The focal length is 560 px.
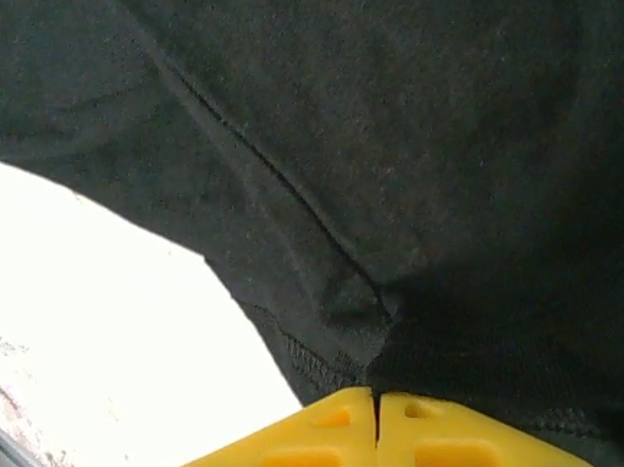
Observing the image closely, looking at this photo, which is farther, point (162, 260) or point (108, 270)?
point (108, 270)

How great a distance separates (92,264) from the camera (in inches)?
10.29

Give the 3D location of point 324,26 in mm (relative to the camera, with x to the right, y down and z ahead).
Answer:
(3, -49, 132)

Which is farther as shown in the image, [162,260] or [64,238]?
[64,238]

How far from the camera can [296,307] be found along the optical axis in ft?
0.57

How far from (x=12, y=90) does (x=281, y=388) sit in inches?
6.43

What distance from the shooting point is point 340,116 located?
0.447 feet

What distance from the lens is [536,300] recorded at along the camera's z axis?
121 mm

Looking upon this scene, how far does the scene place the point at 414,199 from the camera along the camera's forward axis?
13.1cm

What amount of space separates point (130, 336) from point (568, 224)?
0.20 meters

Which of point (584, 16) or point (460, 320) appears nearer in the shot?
point (584, 16)

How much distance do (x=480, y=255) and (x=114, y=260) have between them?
174 mm

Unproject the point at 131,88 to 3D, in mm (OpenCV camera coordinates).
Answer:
(-61, -50, 197)

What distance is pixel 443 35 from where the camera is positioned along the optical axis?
0.12 metres

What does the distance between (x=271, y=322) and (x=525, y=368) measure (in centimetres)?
9.0

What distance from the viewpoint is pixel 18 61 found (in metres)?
0.23

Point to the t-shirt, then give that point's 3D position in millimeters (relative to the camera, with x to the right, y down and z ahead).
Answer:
[411, 71], at (22, -36, 121)

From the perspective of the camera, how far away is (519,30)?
0.11 meters
